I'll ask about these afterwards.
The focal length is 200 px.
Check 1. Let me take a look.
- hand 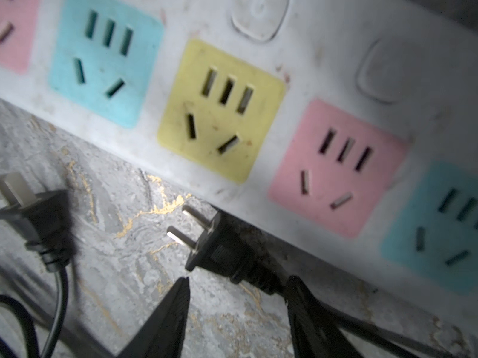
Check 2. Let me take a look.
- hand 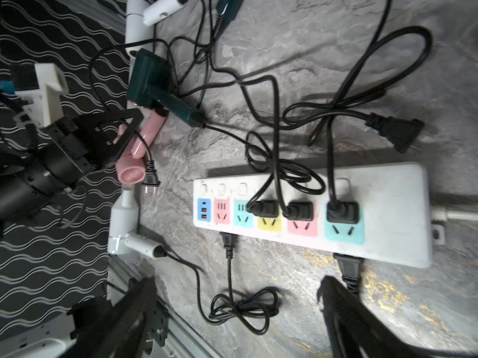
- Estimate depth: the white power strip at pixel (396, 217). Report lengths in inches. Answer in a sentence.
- From where the picture was taken, the white power strip at pixel (396, 217) is about 6.5 in away.
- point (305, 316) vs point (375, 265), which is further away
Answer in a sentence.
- From the camera's viewpoint, the farther of point (305, 316) and point (375, 265) is point (305, 316).
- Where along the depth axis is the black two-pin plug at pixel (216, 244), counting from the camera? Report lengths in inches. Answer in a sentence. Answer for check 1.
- Along the camera's viewing axis, the black two-pin plug at pixel (216, 244) is 3.6 in out.
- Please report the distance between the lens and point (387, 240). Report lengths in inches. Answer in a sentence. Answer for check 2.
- Looking through the camera, point (387, 240) is about 6.7 in away.
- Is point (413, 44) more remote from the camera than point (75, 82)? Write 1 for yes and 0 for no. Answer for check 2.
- 0
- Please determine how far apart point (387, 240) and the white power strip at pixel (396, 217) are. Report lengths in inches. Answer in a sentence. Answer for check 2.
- Going straight from point (387, 240) to the white power strip at pixel (396, 217) covers 0.8 in.
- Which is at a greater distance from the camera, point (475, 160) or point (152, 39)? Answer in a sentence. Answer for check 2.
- Between point (475, 160) and point (152, 39), the greater distance from the camera belongs to point (152, 39).
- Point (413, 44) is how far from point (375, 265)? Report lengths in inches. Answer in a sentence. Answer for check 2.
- From point (375, 265) to point (413, 44) it is 7.9 in.
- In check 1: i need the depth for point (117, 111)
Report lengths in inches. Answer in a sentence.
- From the lens, point (117, 111) is about 2.7 in away.
